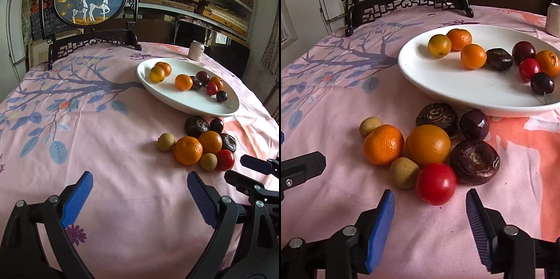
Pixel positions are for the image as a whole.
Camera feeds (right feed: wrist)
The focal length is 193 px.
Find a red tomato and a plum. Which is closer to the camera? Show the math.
Red tomato: at (436, 183), depth: about 13.2 cm
Plum: at (474, 125), depth: about 16.4 cm
Comparison: 13.2 < 16.4
Closer to the camera: red tomato
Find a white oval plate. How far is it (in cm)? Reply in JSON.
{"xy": [452, 88], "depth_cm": 22.6}
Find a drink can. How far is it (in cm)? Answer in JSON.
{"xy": [558, 19], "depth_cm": 32.6}
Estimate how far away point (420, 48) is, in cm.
28.1
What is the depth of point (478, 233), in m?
0.087
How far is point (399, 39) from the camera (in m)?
0.369
